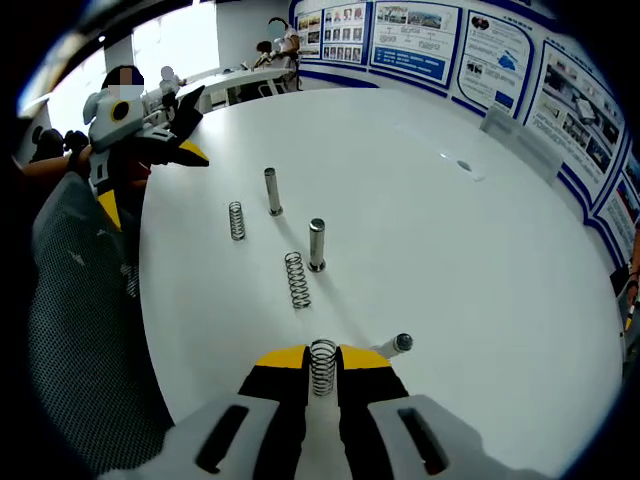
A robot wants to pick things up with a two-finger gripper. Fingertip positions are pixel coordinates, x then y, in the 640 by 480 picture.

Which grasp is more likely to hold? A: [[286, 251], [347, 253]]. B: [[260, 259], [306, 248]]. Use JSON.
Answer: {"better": "A", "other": "finger_hits_object"}

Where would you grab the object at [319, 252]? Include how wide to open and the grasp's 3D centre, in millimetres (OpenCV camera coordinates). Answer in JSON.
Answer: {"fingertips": [[303, 257], [330, 240]], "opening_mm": 29, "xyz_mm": [-6, 2, 179]}

